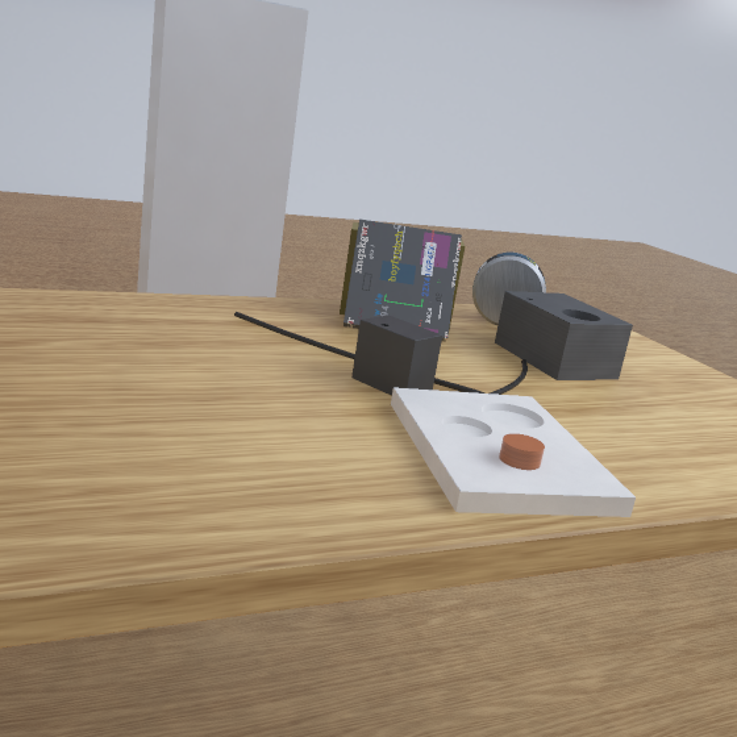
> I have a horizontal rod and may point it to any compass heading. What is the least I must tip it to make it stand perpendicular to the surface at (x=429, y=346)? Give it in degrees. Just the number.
0
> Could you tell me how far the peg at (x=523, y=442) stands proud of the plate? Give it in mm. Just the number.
14
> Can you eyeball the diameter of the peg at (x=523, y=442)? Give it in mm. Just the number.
29
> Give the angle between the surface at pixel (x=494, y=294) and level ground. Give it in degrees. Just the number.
90
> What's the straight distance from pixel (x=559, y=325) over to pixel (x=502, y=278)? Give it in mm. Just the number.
167
